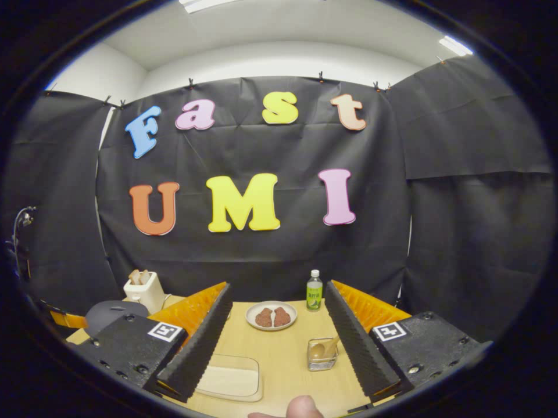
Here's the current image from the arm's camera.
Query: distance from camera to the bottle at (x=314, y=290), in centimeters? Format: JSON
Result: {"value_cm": 65}
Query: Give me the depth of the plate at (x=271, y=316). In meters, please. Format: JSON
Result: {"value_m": 0.63}
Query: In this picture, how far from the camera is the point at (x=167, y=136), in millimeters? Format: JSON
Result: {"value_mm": 826}
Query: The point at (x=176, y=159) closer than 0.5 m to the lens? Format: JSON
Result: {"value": false}
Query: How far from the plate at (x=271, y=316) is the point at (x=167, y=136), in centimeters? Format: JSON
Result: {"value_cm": 113}
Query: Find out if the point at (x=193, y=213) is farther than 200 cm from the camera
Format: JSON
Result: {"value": false}
